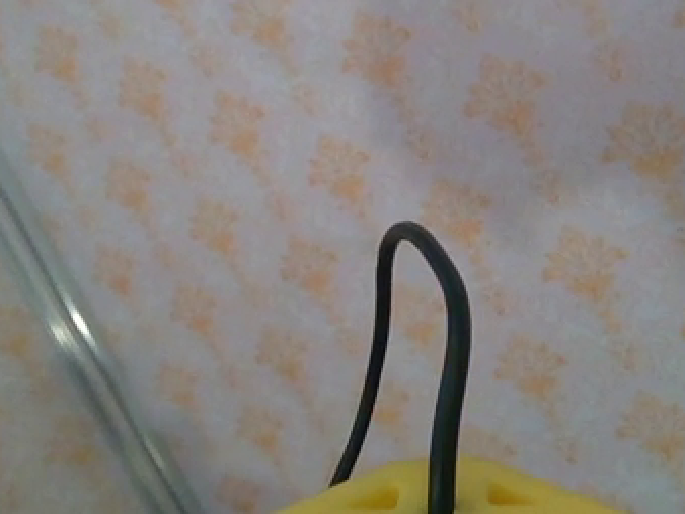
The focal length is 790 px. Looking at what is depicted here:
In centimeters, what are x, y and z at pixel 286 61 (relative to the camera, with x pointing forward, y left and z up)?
(56.3, 3.9, 13.9)

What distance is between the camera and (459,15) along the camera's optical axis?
0.48 metres

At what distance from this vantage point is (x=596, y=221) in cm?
48.2

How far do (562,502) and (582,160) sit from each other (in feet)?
1.38

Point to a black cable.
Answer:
(457, 326)

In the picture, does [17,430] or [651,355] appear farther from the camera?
[17,430]

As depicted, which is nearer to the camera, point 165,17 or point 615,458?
point 615,458

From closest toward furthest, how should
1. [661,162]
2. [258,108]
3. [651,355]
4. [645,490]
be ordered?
1. [661,162]
2. [651,355]
3. [645,490]
4. [258,108]

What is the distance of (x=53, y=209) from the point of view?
2.527 feet

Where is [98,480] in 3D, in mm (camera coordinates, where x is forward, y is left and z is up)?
(792, 225, -208)

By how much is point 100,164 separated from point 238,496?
339 mm

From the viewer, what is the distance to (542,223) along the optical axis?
504 millimetres

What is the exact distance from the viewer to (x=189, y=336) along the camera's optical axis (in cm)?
73.9

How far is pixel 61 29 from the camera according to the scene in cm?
67.2

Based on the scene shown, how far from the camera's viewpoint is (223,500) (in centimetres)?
81.1

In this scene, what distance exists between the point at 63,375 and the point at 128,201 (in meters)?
0.20

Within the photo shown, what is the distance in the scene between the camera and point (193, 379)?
761mm

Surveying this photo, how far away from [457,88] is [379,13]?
71 millimetres
